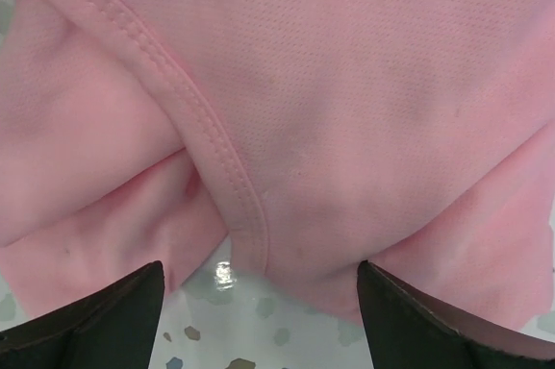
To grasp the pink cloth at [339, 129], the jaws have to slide right.
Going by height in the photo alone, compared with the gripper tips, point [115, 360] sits lower.
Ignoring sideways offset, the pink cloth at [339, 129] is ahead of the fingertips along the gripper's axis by 1.5 cm.
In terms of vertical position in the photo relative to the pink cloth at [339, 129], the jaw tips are further down.
